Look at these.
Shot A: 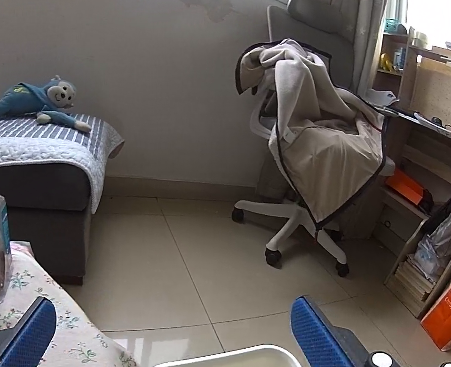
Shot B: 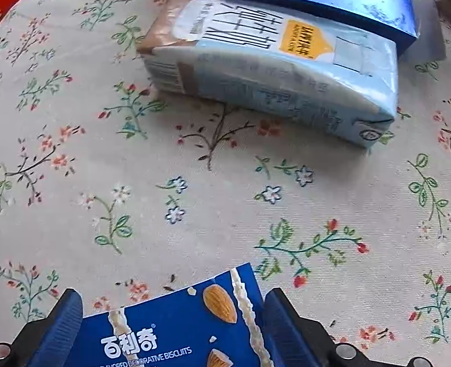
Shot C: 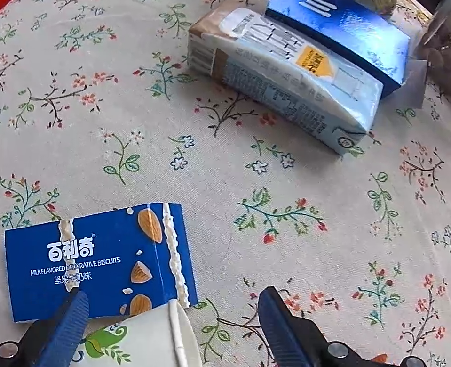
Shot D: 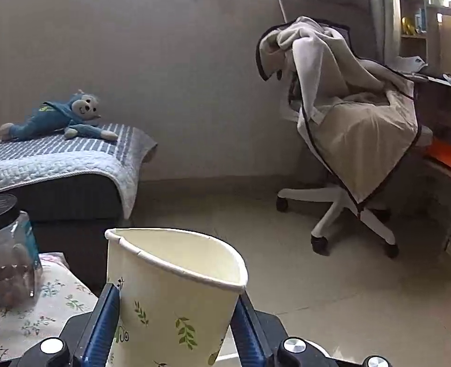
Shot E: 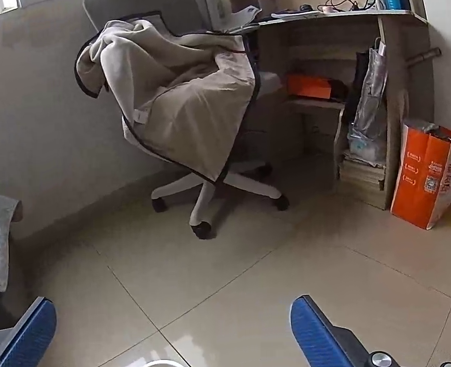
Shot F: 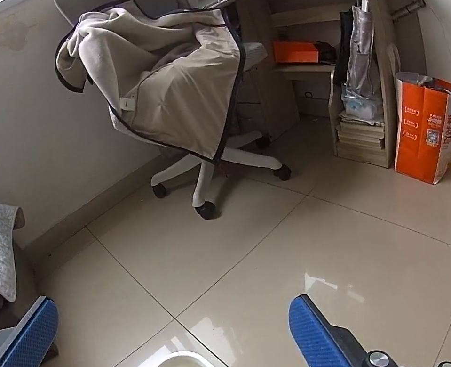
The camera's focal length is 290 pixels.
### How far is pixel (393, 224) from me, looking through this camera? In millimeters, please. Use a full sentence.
Measured from the camera, pixel (393, 224) is 753mm away.

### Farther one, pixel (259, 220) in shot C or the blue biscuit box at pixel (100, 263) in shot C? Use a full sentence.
From the camera's viewpoint, the farther of pixel (259, 220) in shot C and the blue biscuit box at pixel (100, 263) in shot C is pixel (259, 220) in shot C.

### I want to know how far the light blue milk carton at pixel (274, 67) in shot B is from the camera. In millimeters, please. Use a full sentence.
As far as I can tell, the light blue milk carton at pixel (274, 67) in shot B is 104mm from the camera.

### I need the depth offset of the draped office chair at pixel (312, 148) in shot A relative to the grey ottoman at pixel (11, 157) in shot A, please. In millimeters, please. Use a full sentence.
The front-to-back separation from the grey ottoman at pixel (11, 157) in shot A back to the draped office chair at pixel (312, 148) in shot A is 373mm.

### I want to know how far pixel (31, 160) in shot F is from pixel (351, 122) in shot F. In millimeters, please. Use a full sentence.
The direct distance between pixel (31, 160) in shot F and pixel (351, 122) in shot F works out to 1282mm.

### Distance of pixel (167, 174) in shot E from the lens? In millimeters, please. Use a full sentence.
From the lens, pixel (167, 174) in shot E is about 1468mm away.

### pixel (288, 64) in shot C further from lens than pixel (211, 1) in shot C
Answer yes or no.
No

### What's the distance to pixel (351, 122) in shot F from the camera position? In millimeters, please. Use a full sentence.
The camera depth at pixel (351, 122) in shot F is 1020mm.

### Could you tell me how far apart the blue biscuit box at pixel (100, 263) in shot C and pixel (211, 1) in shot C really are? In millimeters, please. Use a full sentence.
Going straight from the blue biscuit box at pixel (100, 263) in shot C to pixel (211, 1) in shot C covers 218mm.

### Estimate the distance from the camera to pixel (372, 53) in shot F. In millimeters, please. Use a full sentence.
The distance from the camera to pixel (372, 53) in shot F comes out to 787mm.

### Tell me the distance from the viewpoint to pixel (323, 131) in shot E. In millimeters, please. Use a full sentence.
Measured from the camera, pixel (323, 131) in shot E is 1538mm away.

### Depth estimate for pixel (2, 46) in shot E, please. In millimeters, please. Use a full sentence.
The distance between the lens and pixel (2, 46) in shot E is 824mm.

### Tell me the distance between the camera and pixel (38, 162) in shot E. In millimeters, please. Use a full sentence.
The camera depth at pixel (38, 162) in shot E is 1042mm.

